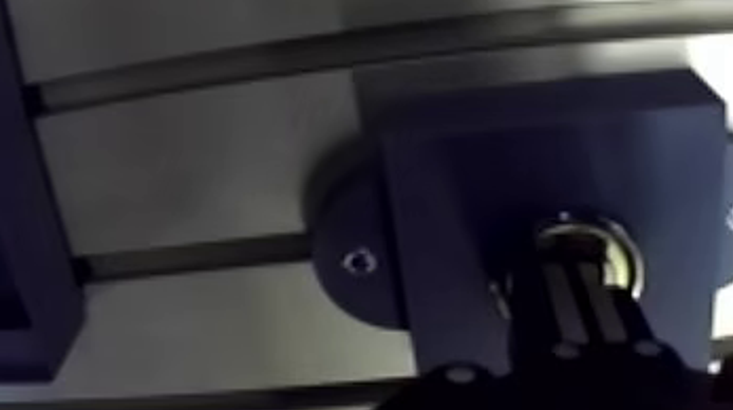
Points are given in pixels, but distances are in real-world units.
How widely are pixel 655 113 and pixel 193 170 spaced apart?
0.364 feet

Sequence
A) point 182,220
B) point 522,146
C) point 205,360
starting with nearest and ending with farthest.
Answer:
point 522,146 → point 182,220 → point 205,360

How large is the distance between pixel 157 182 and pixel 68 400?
0.087 m

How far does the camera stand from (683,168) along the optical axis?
0.545ft

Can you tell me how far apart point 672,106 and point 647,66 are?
0.077 ft

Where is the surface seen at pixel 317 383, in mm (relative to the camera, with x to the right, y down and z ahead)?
(-14, 51, 229)

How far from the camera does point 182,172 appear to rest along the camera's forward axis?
20.0cm

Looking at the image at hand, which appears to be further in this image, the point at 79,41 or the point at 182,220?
the point at 182,220

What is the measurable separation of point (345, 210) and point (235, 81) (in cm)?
4.0

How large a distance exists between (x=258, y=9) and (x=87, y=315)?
0.103m

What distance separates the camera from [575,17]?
0.597 feet

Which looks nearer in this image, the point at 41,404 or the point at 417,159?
the point at 417,159

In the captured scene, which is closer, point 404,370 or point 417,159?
point 417,159

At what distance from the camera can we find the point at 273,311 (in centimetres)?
21.8

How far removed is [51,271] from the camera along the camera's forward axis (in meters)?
0.197

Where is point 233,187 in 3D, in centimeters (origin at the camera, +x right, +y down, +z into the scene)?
(-3.3, -0.5, 20.1)

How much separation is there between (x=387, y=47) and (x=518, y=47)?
0.100 feet

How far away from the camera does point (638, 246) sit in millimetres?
174

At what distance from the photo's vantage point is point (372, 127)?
192mm

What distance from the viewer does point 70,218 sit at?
0.208m

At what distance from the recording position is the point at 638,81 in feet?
0.574

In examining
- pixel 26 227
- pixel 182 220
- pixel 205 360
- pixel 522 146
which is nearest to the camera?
pixel 522 146

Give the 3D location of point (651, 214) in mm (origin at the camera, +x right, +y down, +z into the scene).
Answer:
(63, 2, 171)
